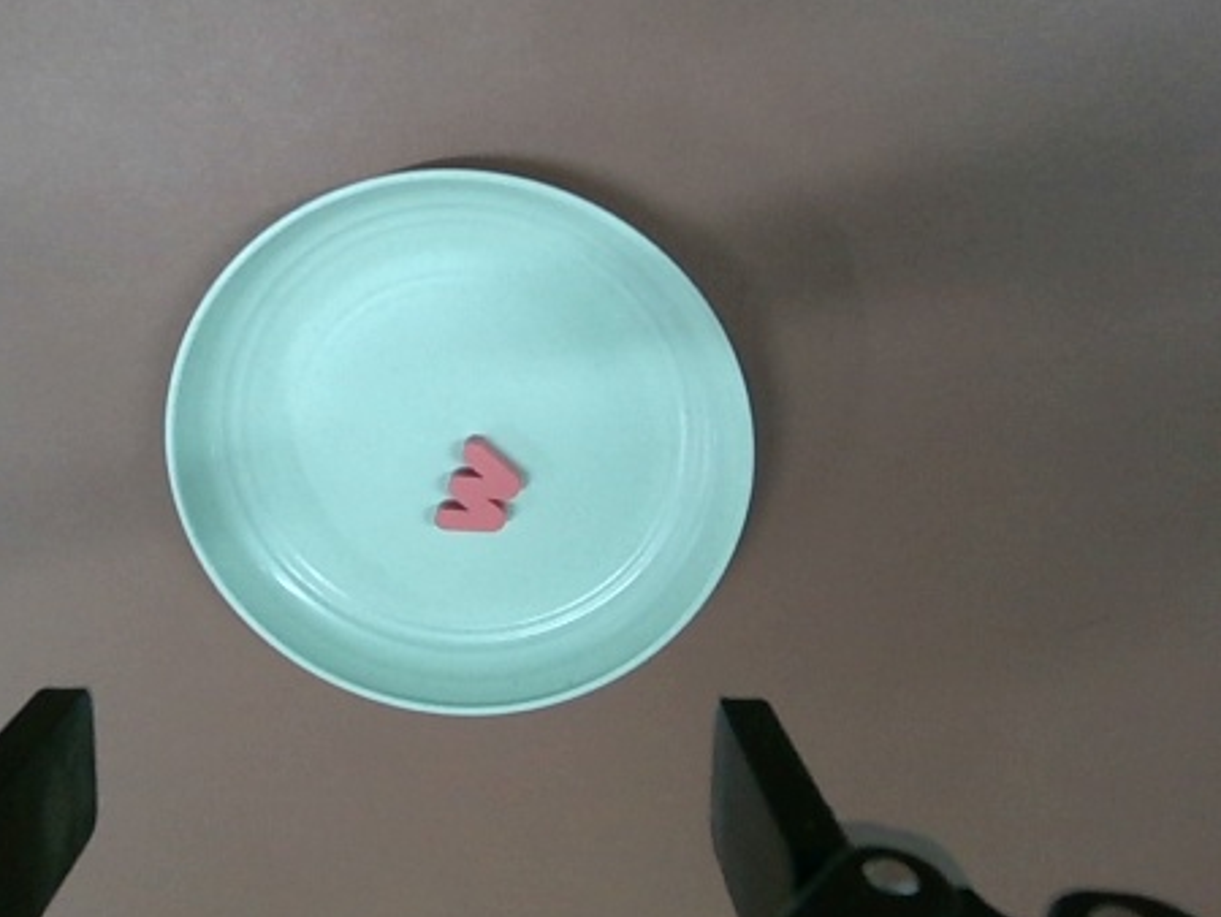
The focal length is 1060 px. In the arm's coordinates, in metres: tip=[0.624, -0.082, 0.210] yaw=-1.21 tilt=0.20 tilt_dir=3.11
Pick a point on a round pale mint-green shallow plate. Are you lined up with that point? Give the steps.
Round pale mint-green shallow plate: pixel (419, 313)
Spot straight below the gripper: (489, 370)
Error right in the picture ~ -0.023 m
Error up in the picture ~ 0.021 m
Picture right, in the arm's axes = (cos(yaw), sin(yaw)) = (cos(-1.21), sin(-1.21)) = (0.353, -0.936)
Picture up, in the arm's axes = (-sin(yaw), cos(yaw)) = (0.936, 0.353)
Move = error right * picture right + error up * picture up = -0.023 * (0.353, -0.936) + 0.021 * (0.936, 0.353) = (0.012, 0.029) m
New position = tip + move = (0.624, -0.082) + (0.012, 0.029) = (0.636, -0.053) m
Distance to move = sqrt(0.012**2 + 0.029**2) = 0.031 m
Lined up (within 0.02 m)? 0.031 >= 0.02, so no
